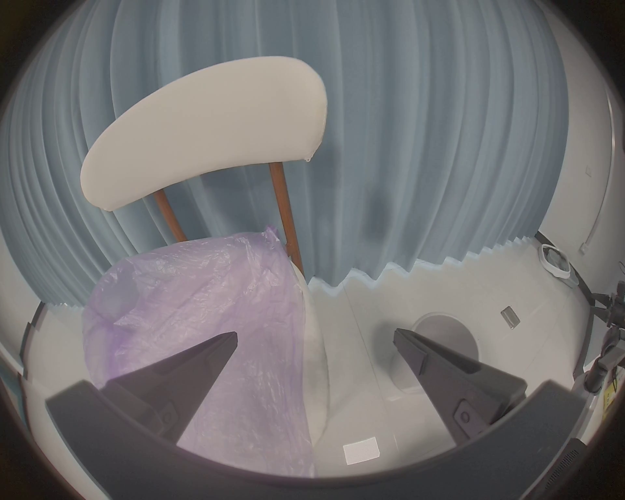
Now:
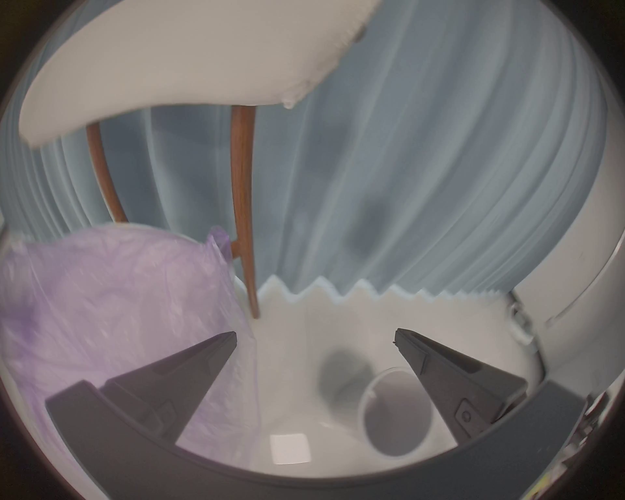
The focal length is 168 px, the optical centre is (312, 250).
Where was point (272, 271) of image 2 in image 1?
[312, 274]
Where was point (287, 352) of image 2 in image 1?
[341, 336]
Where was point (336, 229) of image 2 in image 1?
[352, 223]
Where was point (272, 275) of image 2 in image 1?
[313, 277]
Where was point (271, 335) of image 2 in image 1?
[324, 325]
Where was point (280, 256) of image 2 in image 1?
[315, 259]
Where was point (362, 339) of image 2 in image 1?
[403, 312]
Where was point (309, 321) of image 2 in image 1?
[353, 307]
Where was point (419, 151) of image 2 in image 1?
[391, 144]
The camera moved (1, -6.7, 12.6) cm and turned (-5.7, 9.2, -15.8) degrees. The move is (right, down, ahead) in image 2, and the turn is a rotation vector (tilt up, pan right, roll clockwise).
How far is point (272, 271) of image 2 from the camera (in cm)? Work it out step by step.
Same point in image 1: (312, 274)
Lens distortion: small
With the camera's turn undone = (312, 274) rotated by (5.7, -9.2, 15.8) degrees = (281, 253)
Disparity in y = 253 - 271 = -18 px
Pixels from centre = 253 - 250 = 3 px
Depth = (focal length · move down - pixels from centre · move ahead) / disparity = (168 · (-6.7) - 3 · 12.6) / (-18) = (-1125.6 - 37.8) / (-18) = -1163.4 / (-18) = 64.6 cm
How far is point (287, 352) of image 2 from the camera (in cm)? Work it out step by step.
Same point in image 1: (341, 336)
Lens distortion: too large to triangulate
Estimated depth ≈ 51.7 cm
